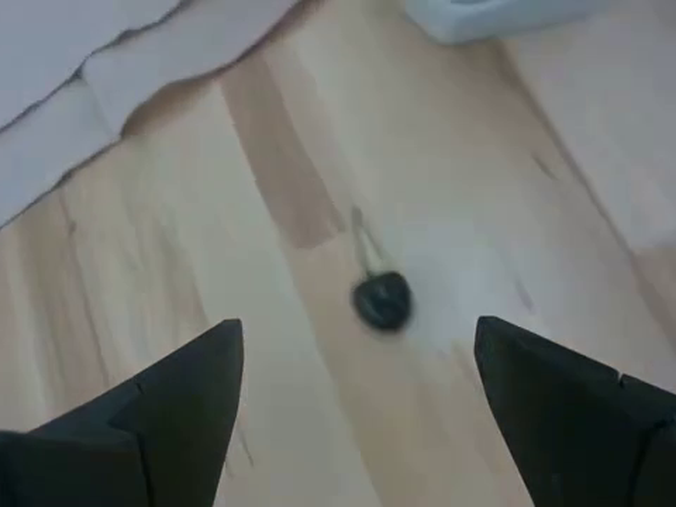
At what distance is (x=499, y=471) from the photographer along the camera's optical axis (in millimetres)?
182

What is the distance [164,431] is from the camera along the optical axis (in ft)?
0.206

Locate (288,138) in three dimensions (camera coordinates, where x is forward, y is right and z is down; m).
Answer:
(0.228, -0.025, -0.057)

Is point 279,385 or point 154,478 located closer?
point 154,478

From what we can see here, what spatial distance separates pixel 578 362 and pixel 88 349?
21.4 cm

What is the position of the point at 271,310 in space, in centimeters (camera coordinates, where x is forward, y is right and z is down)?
(20.9, -3.1, 2.6)

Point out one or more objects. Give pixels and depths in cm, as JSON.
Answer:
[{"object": "thin stem", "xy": [361, 238], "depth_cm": 21.1}]

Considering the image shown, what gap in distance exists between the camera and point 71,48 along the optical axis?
25.1cm

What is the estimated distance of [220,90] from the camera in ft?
0.785

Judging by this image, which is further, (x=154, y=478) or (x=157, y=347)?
(x=157, y=347)

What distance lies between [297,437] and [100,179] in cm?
16.7

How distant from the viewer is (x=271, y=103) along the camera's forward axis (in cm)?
23.3

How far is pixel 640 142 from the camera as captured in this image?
0.674 feet

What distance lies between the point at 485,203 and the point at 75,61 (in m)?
0.233

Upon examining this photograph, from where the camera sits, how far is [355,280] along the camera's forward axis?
0.678 feet

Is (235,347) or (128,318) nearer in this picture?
(235,347)

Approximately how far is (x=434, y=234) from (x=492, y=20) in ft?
0.327

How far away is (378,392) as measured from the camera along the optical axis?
0.195 metres
